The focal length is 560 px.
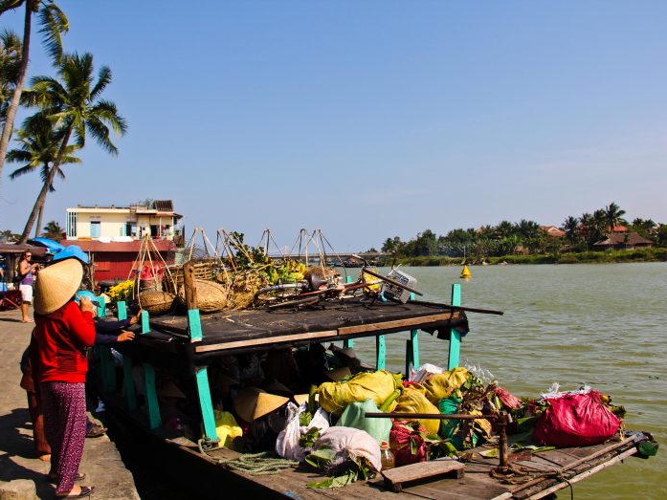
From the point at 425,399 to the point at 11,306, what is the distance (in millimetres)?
17344

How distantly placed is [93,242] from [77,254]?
31.6 meters

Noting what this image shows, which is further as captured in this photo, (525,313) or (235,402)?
(525,313)

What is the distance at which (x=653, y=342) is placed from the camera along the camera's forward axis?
14.8m

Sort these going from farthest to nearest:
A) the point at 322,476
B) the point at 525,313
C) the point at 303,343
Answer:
the point at 525,313, the point at 303,343, the point at 322,476

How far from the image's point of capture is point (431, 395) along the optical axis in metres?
5.21

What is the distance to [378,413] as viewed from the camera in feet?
14.0

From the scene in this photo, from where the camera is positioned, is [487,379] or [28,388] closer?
[28,388]

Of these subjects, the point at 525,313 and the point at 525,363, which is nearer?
the point at 525,363

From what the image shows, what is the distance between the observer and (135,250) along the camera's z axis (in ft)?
107

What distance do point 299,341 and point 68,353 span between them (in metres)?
1.77

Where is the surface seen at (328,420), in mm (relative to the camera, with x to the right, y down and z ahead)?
(-41, 1421, 4644)

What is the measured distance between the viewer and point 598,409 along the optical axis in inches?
184

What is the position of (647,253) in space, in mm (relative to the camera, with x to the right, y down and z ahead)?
(37592, 467, 67513)

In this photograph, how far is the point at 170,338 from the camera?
177 inches

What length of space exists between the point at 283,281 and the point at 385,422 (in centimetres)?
297

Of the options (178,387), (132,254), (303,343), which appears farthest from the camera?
(132,254)

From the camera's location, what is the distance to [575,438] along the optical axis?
4544 millimetres

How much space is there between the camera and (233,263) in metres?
7.07

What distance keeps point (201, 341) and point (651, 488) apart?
5.75 meters

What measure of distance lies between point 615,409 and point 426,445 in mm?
2011

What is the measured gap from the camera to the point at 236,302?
6.05m

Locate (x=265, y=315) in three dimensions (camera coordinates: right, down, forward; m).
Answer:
(-0.68, 0.66, 5.59)
